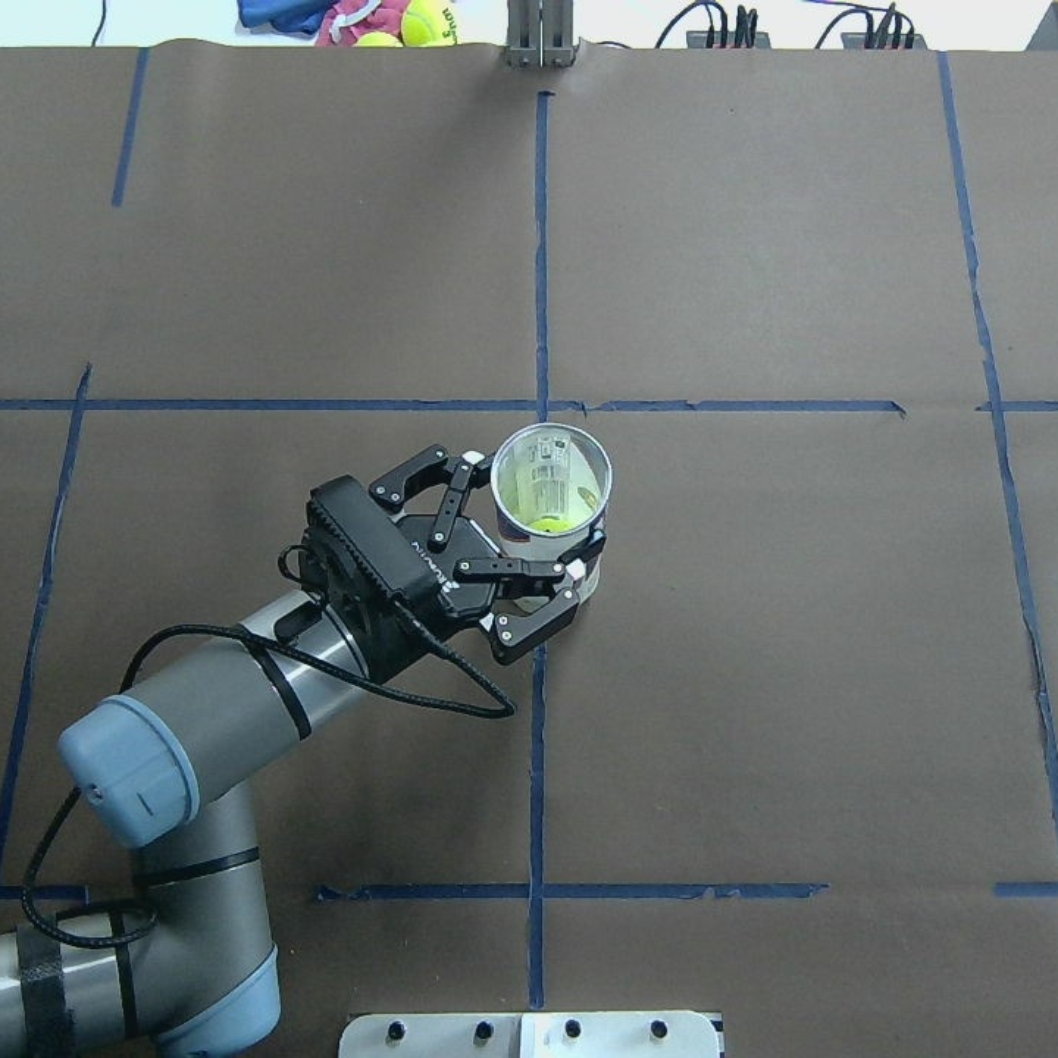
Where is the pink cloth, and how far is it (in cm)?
(348, 21), 115.8 cm
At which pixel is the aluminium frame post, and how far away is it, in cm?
(540, 33), 99.2 cm
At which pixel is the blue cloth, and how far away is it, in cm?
(291, 19), 117.7 cm
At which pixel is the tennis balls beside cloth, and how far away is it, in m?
(423, 22), 1.113 m
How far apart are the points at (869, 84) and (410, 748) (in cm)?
78.0
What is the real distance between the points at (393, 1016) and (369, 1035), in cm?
1.9
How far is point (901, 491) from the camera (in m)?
0.87
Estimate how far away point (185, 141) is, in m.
0.99
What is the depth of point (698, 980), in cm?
73.6
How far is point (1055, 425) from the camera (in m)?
0.90
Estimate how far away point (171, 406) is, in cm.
89.3
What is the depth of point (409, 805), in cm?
77.6
